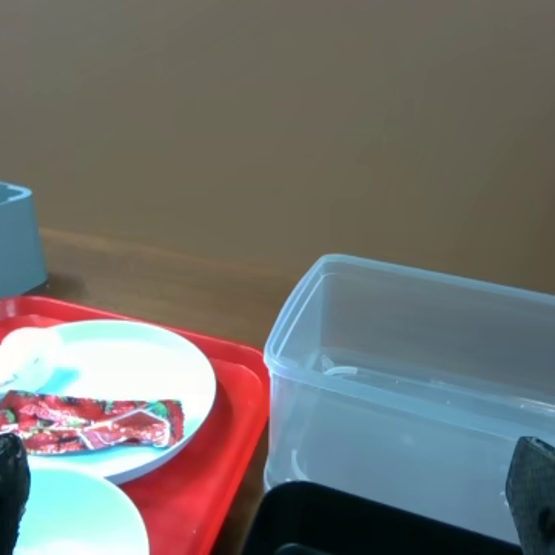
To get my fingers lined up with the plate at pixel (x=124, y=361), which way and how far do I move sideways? Left 12.4 centimetres
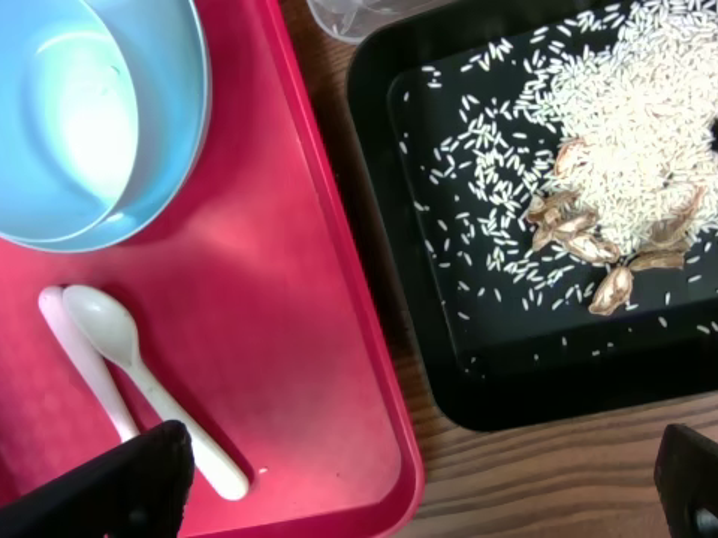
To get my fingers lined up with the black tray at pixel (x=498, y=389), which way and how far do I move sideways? Right 3.9 centimetres
